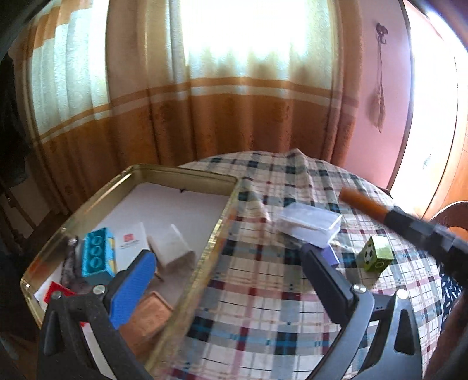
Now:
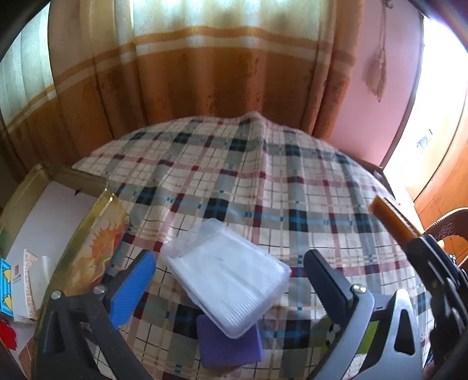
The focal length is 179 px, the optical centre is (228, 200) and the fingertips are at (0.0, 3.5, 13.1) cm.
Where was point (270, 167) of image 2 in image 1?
[313, 182]
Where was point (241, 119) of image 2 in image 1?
[287, 154]
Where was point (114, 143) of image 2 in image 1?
[196, 163]
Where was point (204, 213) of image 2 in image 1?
[283, 205]
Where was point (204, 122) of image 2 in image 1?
[262, 155]
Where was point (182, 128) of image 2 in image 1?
[249, 158]
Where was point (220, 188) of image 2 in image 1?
[288, 192]
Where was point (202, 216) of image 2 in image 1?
[283, 206]
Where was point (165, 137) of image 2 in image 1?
[240, 163]
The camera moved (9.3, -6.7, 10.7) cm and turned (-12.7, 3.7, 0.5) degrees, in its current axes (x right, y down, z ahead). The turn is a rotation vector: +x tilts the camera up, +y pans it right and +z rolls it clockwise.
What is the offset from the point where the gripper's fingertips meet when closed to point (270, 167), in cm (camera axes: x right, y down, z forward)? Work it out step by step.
Same point in image 1: (313, 182)
Lens distortion: too large to triangulate
Depth ~ 20.8 cm
Right of the camera ~ 5.0 cm
Down from the camera ~ -4.0 cm
From the fingertips = (right, down, depth) - fingertips = (5.0, -4.0, 20.8) - (0.0, 3.5, 13.1) = (5.0, -7.5, 7.7) cm
Between the fingers? no
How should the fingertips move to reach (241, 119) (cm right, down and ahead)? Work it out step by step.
Same point in image 1: (287, 154)
Lens distortion: too large to triangulate
Depth ~ 26.4 cm
Right of the camera ~ 2.0 cm
Down from the camera ~ -12.8 cm
From the fingertips = (right, down, depth) - fingertips = (2.0, -12.8, 26.4) - (0.0, 3.5, 13.1) = (2.0, -16.3, 13.3) cm
Between the fingers? no
